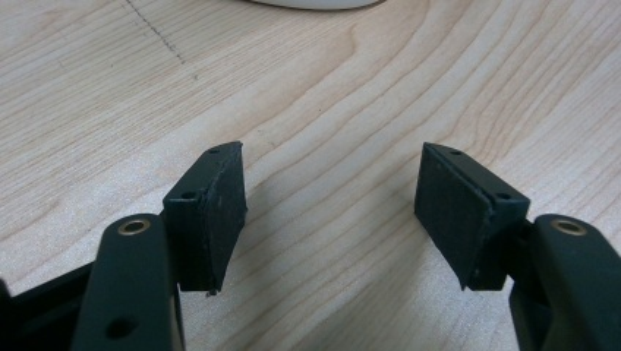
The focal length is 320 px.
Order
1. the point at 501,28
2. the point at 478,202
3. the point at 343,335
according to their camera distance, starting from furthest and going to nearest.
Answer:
the point at 501,28 → the point at 343,335 → the point at 478,202

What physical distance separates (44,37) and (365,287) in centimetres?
17.2

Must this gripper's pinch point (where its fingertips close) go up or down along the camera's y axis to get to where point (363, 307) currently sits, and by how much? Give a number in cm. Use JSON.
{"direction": "down", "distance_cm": 3.7}

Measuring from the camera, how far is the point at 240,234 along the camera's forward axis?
103 millimetres

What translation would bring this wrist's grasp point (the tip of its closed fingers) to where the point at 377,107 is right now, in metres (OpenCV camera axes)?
(0.017, -0.029, 0.015)

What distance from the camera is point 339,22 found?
0.486ft

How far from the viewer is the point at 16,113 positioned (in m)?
0.123

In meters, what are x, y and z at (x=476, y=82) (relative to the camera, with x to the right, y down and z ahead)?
(0.070, -0.039, 0.134)

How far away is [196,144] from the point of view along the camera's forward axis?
0.388ft

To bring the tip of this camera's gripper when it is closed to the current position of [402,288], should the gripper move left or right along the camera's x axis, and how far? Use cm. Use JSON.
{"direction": "right", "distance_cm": 1.8}

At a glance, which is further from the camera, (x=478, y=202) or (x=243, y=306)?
(x=243, y=306)

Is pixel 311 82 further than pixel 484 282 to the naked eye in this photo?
Yes

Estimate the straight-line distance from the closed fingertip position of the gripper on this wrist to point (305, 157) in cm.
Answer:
1.5

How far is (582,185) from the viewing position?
113 mm

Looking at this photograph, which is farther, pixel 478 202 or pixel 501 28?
pixel 501 28

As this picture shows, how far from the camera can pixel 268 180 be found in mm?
112

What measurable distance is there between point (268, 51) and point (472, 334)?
12.9 cm

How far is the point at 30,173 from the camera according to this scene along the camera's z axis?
112mm

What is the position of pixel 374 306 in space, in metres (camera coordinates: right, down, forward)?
(0.019, 0.039, 0.094)

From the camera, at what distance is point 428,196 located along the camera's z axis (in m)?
0.090

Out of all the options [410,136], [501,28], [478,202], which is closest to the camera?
[478,202]

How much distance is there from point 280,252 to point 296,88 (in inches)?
2.64

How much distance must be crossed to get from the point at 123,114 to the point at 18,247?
0.183 feet

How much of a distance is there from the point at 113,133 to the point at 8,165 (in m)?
0.036

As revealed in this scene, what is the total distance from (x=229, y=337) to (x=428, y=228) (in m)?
0.066

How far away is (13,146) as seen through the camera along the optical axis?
116 mm

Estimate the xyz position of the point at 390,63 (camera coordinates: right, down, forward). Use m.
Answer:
(0.035, -0.049, 0.137)
